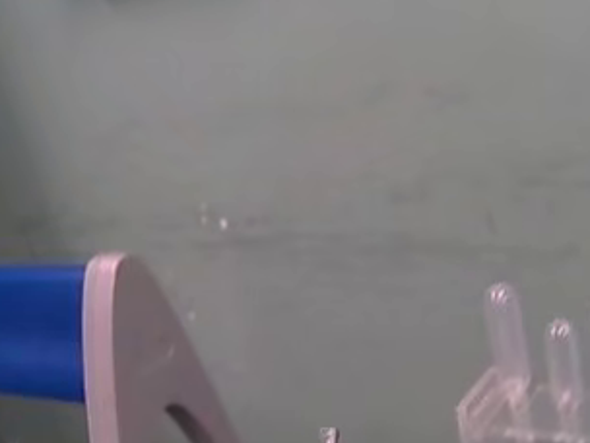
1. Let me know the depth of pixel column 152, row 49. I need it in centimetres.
about 82.6 centimeters
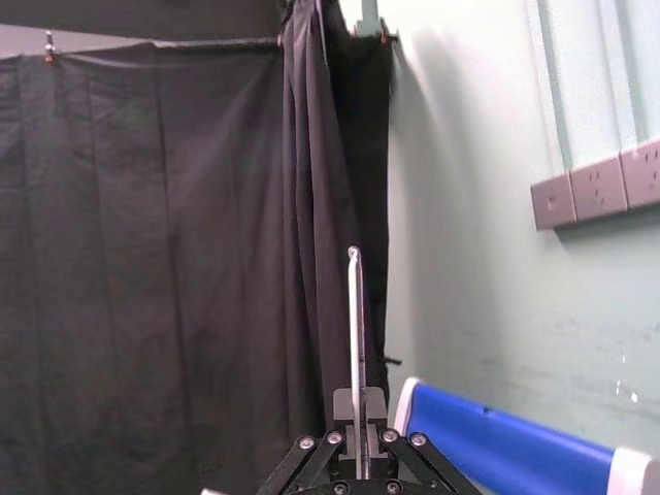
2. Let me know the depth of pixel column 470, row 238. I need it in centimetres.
about 100.2 centimeters
